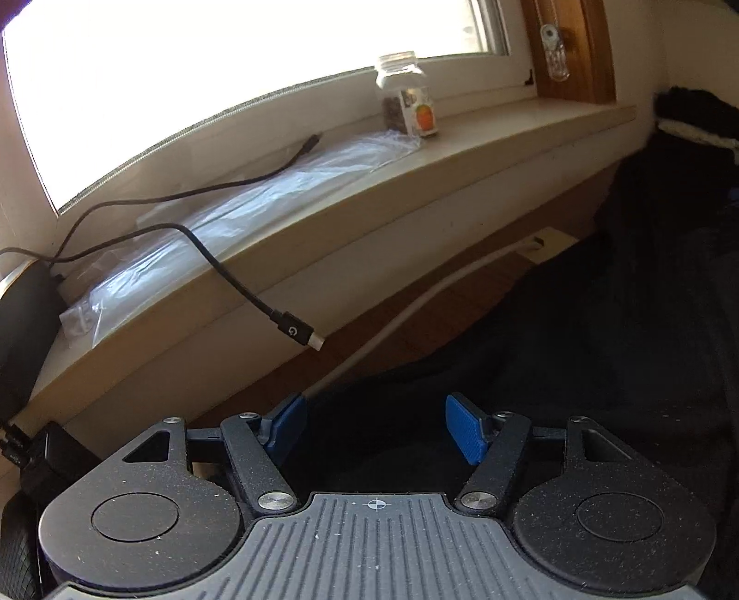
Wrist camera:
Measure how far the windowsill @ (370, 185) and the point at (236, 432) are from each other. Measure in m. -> ~0.166 m
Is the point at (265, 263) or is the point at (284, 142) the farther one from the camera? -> The point at (284, 142), it's more distant.
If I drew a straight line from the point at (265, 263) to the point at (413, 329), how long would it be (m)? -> approx 0.127 m
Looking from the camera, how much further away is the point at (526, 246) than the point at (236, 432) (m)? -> Something like 0.230 m.
